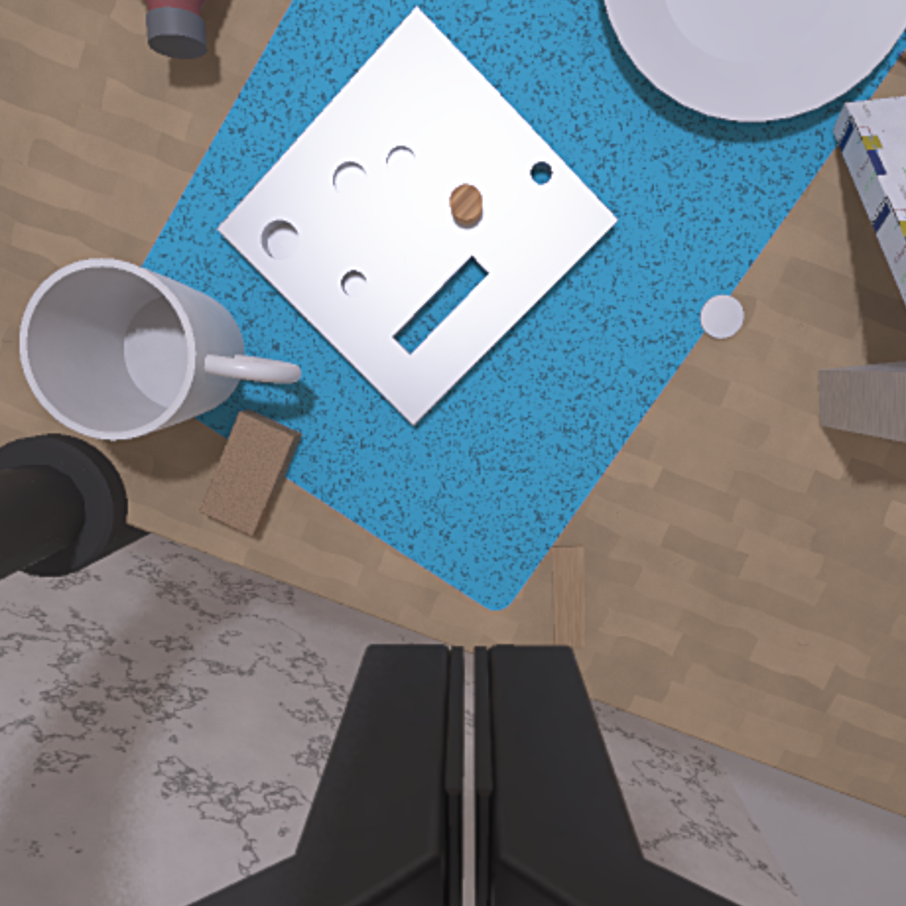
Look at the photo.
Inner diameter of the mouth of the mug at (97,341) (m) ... 0.082 meters
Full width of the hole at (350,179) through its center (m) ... 0.021 meters
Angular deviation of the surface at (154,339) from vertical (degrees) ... 90 degrees
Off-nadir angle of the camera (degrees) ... 8 degrees
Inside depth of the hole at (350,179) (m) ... 0.007 meters
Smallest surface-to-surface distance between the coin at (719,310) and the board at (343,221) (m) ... 0.072 meters
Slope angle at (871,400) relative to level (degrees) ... 90 degrees
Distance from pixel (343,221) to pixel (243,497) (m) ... 0.175 meters
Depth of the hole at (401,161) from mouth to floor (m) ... 0.006 meters
